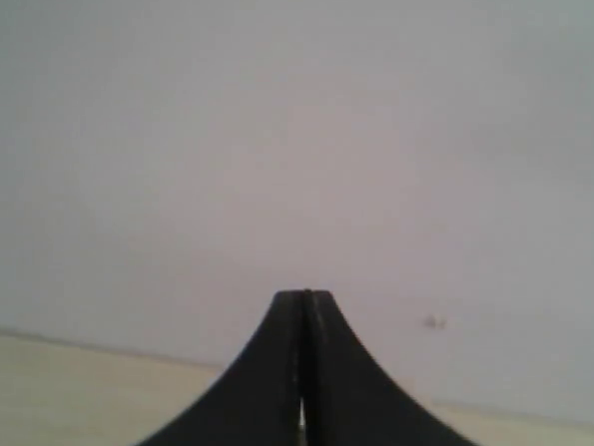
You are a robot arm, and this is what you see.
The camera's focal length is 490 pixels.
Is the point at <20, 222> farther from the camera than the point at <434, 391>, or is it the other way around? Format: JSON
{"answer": "point at <434, 391>"}
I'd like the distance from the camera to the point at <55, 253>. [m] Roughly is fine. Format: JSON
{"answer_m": 0.49}
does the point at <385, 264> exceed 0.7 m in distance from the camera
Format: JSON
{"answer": false}
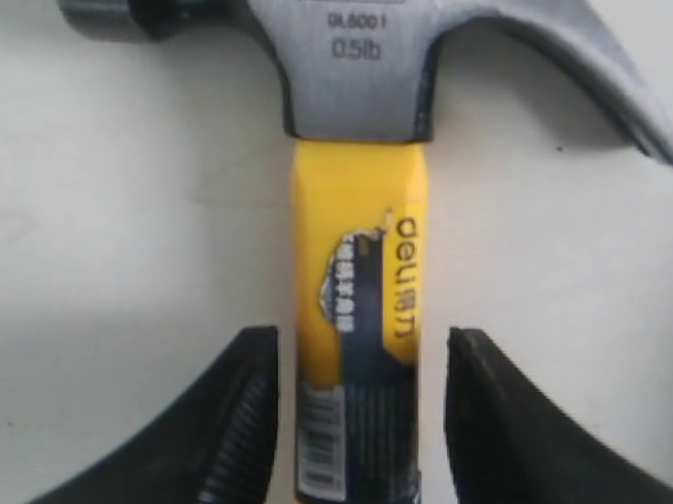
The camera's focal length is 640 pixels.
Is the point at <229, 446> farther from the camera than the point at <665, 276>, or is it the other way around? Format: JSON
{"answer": "point at <665, 276>"}
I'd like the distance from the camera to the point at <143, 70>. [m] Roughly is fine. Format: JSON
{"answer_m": 0.13}
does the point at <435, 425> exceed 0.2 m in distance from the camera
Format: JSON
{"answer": false}
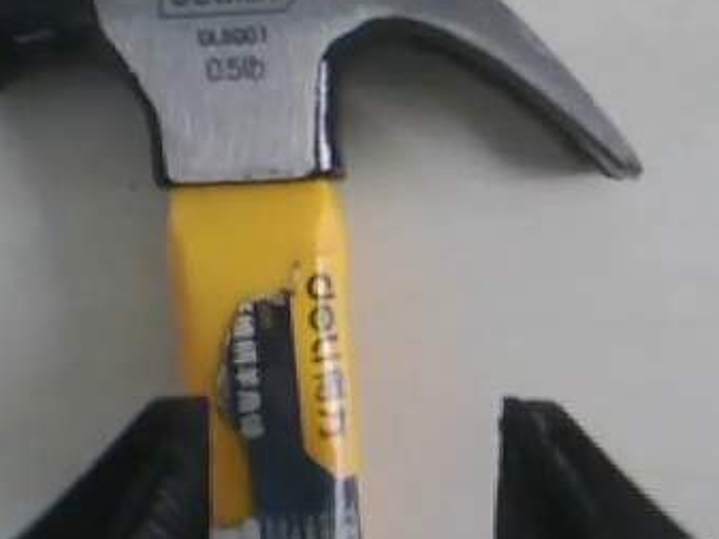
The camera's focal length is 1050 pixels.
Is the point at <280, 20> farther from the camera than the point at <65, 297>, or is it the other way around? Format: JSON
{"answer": "point at <65, 297>"}
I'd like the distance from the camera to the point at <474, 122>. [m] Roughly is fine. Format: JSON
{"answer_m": 0.16}
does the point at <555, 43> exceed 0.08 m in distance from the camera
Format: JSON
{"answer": true}
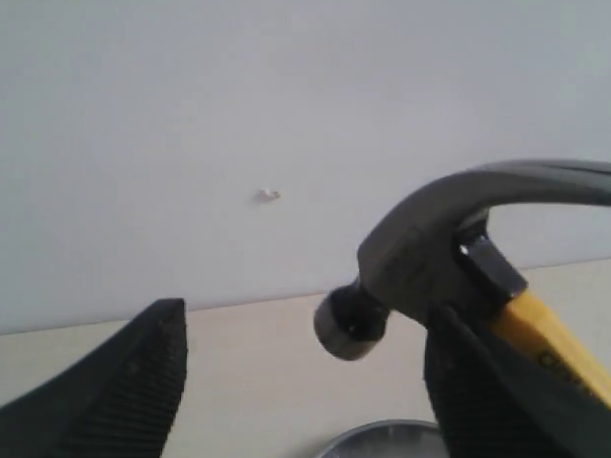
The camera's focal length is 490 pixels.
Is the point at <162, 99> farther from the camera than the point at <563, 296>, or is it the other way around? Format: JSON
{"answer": "point at <563, 296>"}
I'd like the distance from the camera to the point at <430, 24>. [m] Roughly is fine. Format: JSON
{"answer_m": 0.34}
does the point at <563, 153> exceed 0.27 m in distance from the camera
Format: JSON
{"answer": true}
